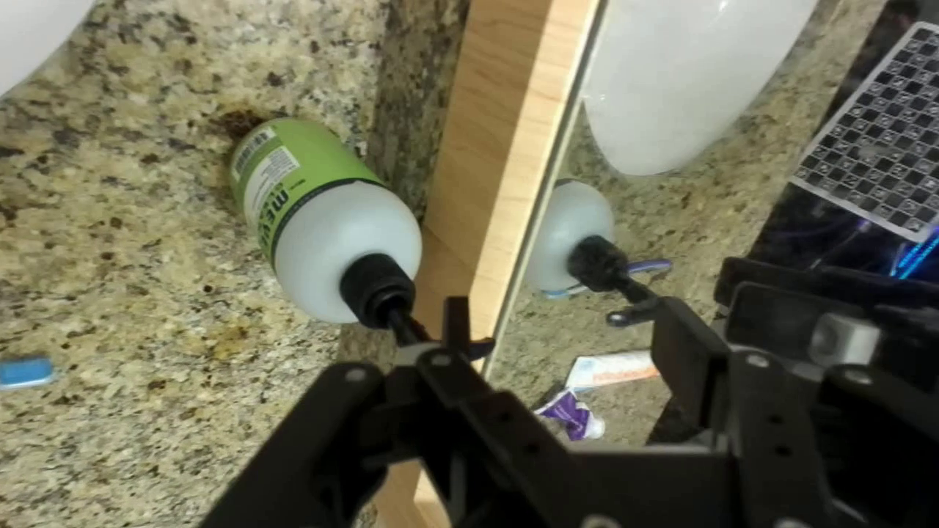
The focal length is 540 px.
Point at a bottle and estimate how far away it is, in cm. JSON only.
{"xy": [331, 222], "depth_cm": 21.4}
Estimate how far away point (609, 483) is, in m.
0.088
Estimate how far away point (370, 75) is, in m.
0.315
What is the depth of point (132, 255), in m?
0.299
